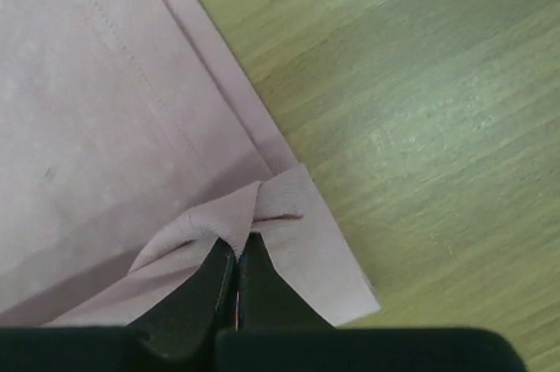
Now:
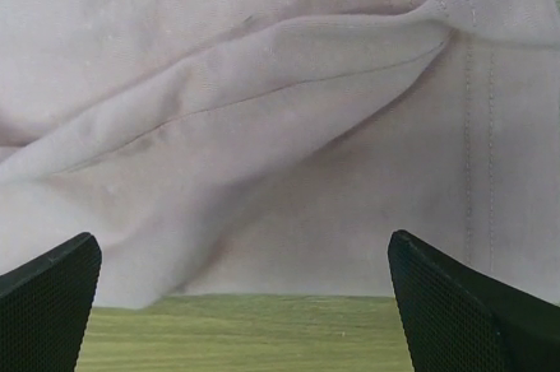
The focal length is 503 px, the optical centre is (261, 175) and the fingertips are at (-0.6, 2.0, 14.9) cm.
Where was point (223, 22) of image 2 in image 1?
[27, 180]
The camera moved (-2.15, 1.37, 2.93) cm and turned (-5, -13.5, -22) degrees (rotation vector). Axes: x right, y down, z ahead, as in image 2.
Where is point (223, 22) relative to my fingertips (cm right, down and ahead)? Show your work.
Same point in image 1: (27, 180)
Lens distortion: small
Without the rotation = (27, 180) rotated by (5, 13.5, 22) degrees = (177, 77)
Shift in y = 77 - 22 = 55 px
Pixels from centre = 77 - 175 = -98 px
Depth = (focal length * move down - pixels from centre * move ahead) / shift = (503 * 1.37 - (-98) * 2.93) / 55 = (689.11 - (-287.14)) / 55 = 976.25 / 55 = 17.8 cm
Right of the camera = (x - centre x) * depth / focal length = (223 - 261) * 17.8 / 503 = -1.3 cm
Down from the camera = (y - centre y) * depth / focal length = (22 - 175) * 17.8 / 503 = -5.4 cm
From the fingertips = (right, down, depth) - fingertips = (-1.3, -5.4, 17.8) - (-0.6, 2.0, 14.9) = (-0.7, -7.4, 2.9) cm
Between the fingers? no
